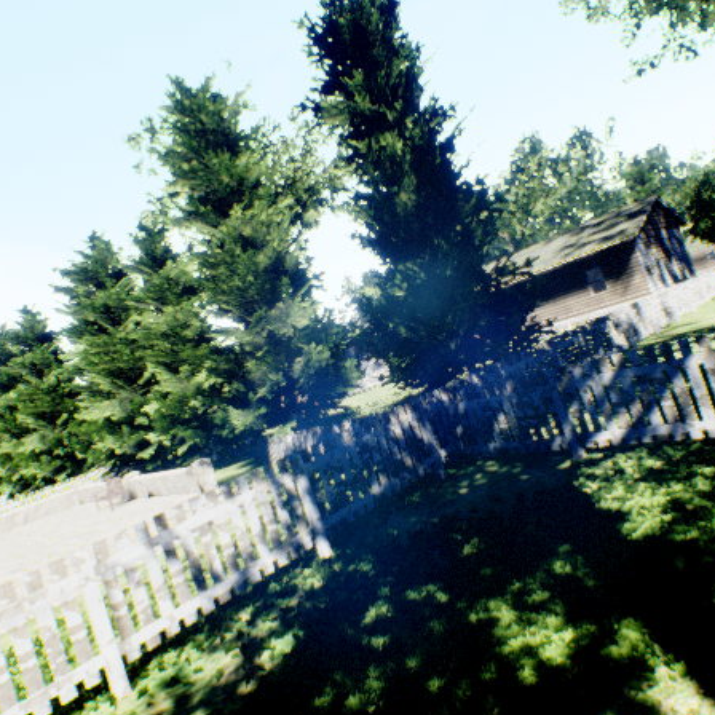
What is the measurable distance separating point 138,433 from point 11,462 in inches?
805

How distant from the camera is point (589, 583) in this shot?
4.09 metres

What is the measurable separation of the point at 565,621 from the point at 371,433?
445cm

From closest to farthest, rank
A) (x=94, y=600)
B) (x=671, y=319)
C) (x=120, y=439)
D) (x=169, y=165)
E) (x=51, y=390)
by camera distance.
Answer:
1. (x=94, y=600)
2. (x=169, y=165)
3. (x=671, y=319)
4. (x=120, y=439)
5. (x=51, y=390)

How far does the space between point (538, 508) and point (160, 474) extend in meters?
15.6

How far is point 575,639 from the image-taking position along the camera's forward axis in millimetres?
3543

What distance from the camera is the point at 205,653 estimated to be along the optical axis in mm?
5420

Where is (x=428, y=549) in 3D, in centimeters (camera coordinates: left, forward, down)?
(-82, 588, 219)

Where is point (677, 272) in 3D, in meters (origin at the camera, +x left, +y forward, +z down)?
(-20.63, 31.81, -5.53)

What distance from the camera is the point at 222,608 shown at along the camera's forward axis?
6.37 meters

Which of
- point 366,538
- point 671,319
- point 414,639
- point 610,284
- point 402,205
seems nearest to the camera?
point 414,639

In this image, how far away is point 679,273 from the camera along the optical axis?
105ft

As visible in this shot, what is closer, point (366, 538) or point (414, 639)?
point (414, 639)

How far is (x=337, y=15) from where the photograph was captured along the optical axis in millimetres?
12274

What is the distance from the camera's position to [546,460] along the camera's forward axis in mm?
7853

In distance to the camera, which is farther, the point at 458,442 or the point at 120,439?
the point at 120,439

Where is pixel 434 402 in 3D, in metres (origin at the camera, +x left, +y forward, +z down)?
(-1.39, 9.08, 0.80)

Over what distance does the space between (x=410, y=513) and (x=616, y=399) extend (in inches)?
131

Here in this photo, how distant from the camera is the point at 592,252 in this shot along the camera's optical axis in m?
29.2

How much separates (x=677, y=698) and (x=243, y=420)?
14938mm

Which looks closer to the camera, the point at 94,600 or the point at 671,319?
the point at 94,600

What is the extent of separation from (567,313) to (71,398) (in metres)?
32.0

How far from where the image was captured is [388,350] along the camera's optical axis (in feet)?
44.9
